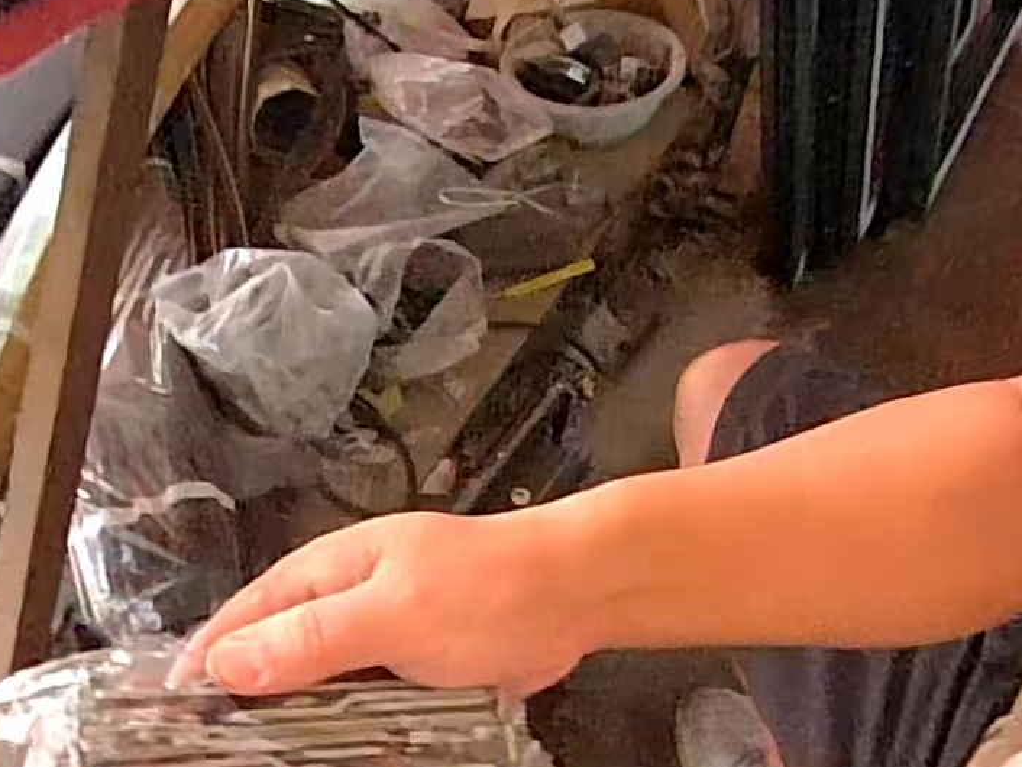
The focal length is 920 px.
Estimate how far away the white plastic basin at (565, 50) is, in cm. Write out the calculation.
Endpoints: (497, 72), (687, 72)
Real size ≈ 26.7 cm
Size in the image = 687 − 497 = 190 px
Depth = focal length × real size / size in the image = 920 × 26.7 / 190 = 129.3 cm
